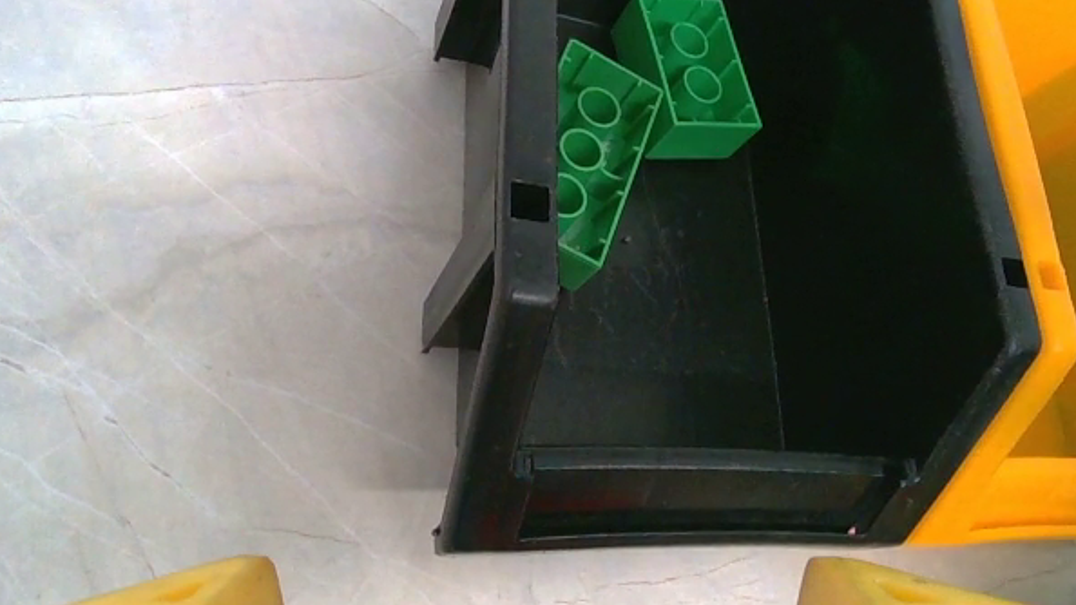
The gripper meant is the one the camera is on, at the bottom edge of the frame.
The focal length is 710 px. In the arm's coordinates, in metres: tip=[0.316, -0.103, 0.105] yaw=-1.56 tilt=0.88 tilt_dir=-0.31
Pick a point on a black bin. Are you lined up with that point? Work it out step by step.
Black bin: at (509, 345)
Spot straight below the gripper: (410, 600)
Offset right in the image ~ -0.001 m
Offset up in the image ~ 0.039 m
Image right, in the arm's axes = (cos(yaw), sin(yaw)) = (cos(-1.56), sin(-1.56)) = (0.011, -1.000)
Image up, in the arm's axes = (-sin(yaw), cos(yaw)) = (1.000, 0.011)
Move = offset right * image right + offset up * image up = -0.001 * (0.011, -1.000) + 0.039 * (1.000, 0.011) = (0.039, 0.001) m
Goal = tip + move = (0.316, -0.103) + (0.039, 0.001) = (0.355, -0.102) m
Length of the move = sqrt(0.039**2 + 0.001**2) = 0.039 m
Lined up (within 0.02 m)? 0.039 >= 0.02, so no
